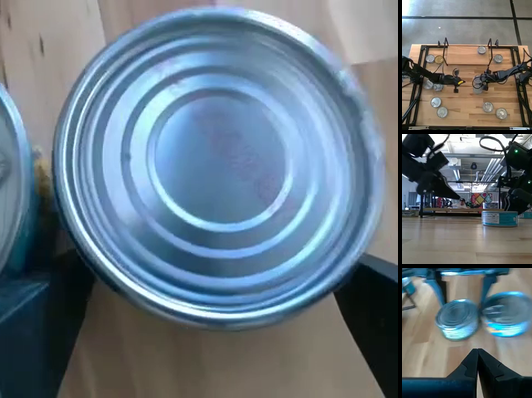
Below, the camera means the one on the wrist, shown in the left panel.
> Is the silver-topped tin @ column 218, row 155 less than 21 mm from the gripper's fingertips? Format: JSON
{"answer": false}
